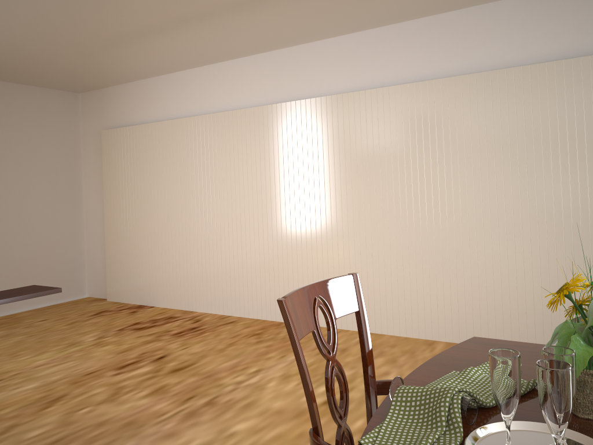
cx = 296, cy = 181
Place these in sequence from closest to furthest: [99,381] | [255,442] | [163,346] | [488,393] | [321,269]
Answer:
[488,393] → [255,442] → [99,381] → [163,346] → [321,269]

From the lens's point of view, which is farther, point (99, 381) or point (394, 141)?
point (394, 141)

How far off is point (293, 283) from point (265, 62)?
2029 mm

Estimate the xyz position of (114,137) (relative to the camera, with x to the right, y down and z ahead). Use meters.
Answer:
(-2.04, -0.49, 5.75)

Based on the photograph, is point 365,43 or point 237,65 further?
point 237,65

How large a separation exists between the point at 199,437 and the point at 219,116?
3.11m

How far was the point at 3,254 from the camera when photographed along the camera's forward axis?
535cm

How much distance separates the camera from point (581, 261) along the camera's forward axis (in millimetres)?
3317

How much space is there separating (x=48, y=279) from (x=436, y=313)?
4298mm

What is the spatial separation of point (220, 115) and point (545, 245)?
3.02m

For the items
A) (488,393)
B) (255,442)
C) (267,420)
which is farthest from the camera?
(267,420)

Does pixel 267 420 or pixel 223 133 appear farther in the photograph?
pixel 223 133

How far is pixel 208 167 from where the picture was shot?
502 cm

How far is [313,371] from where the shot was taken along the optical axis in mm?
3288

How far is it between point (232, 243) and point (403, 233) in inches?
67.3

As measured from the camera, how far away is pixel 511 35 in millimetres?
3603

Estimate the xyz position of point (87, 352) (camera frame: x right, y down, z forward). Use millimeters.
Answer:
(-1587, 1299, 3891)

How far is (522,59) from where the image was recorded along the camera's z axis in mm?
3562

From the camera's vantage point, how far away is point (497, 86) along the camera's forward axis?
3584mm

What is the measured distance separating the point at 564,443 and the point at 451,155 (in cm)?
317

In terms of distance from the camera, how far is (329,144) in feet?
14.1

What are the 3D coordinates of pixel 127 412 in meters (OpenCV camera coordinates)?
(-0.91, 1.25, 2.77)

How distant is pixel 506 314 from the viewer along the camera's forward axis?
11.7 ft
